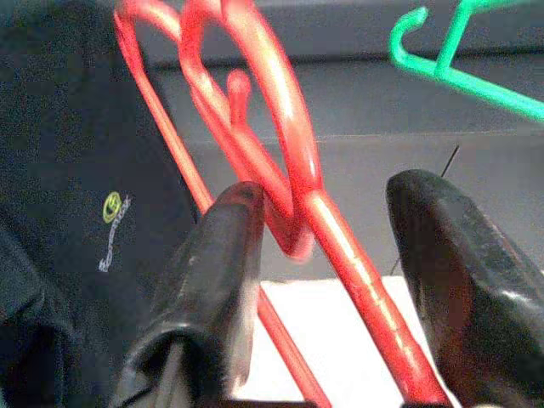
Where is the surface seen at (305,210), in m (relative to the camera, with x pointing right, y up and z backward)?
(0.008, -0.002, -0.083)

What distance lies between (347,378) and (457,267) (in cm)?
78.2

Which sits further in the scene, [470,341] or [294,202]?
[294,202]

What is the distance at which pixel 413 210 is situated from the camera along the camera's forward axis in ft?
0.27

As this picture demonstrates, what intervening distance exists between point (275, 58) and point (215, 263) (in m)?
0.05

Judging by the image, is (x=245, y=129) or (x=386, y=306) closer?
(x=386, y=306)

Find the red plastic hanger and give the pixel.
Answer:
(280, 169)

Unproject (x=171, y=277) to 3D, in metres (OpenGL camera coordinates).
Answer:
(-0.018, -0.014, -0.060)

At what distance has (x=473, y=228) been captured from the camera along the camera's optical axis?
0.06 metres

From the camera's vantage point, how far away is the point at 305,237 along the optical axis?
95 millimetres

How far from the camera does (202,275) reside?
2.31 inches

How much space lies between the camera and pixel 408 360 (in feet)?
0.22

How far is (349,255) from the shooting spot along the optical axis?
76 mm

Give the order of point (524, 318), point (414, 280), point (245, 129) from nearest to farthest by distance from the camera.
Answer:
point (524, 318)
point (414, 280)
point (245, 129)

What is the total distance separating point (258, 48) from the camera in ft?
0.28

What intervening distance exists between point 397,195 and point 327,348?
2.535 feet

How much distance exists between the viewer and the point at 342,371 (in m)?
0.75

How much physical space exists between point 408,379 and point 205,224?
0.05m
